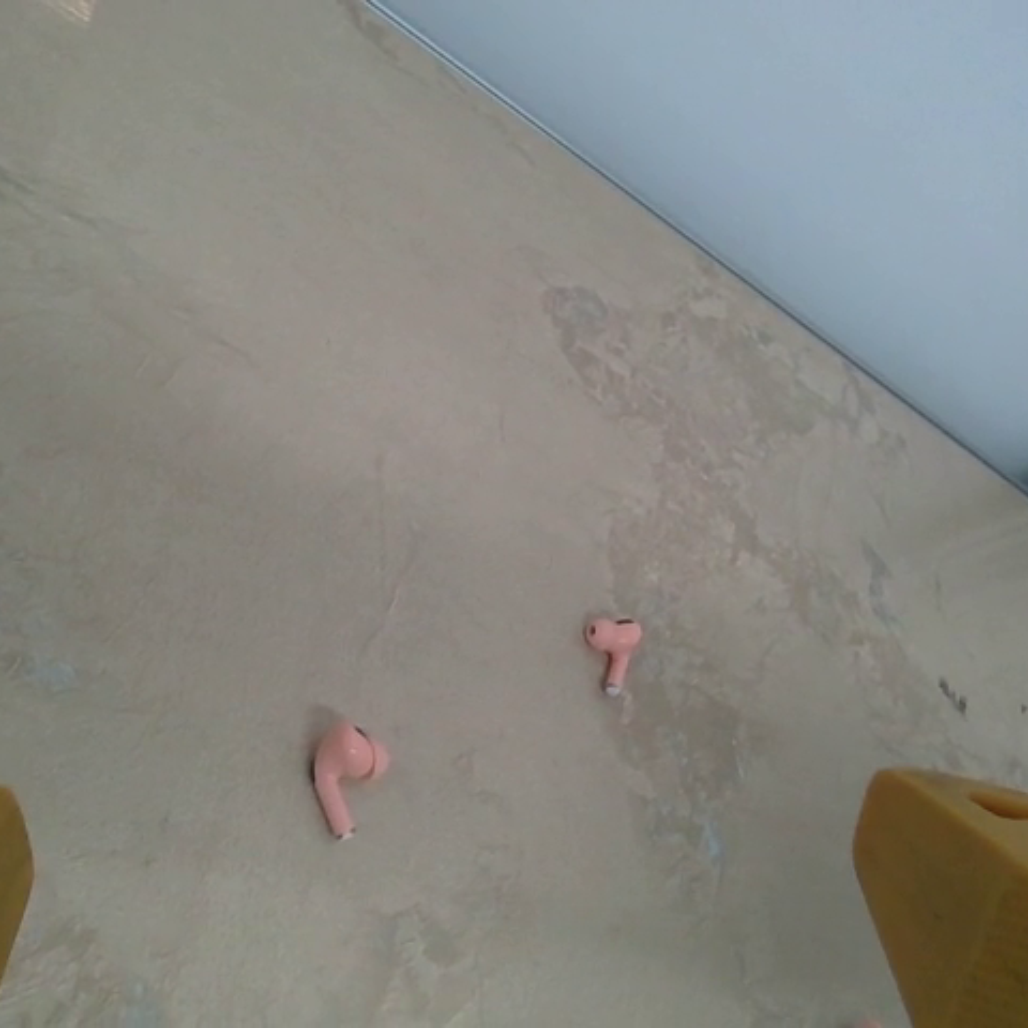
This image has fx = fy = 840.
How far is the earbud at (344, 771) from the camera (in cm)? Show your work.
Real span ≈ 2.4 cm
Edge pixels: (324, 811), (363, 735)
Apparent span = sqrt((363 - 324)^2 + (811 - 735)^2) = 85 px
Depth = focal length * real span / apparent span = 840 * 2.4 / 85 = 23.7 cm
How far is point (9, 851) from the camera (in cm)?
8.8
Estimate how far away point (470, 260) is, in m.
0.412
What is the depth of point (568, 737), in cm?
31.5
